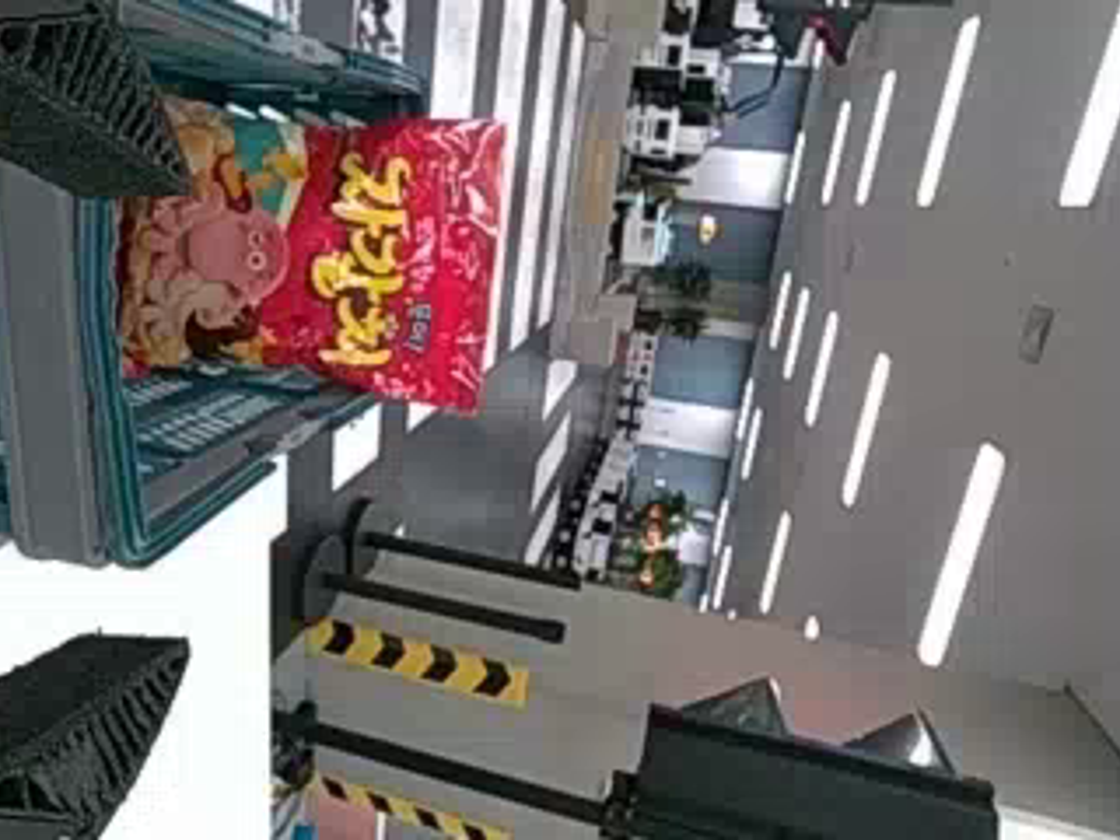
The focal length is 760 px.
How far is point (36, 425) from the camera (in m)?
0.250
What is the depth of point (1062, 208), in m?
3.463
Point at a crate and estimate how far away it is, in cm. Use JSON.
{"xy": [54, 481], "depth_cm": 25.6}
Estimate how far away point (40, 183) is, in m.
0.228
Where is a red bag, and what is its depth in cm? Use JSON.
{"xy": [316, 267], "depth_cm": 42.8}
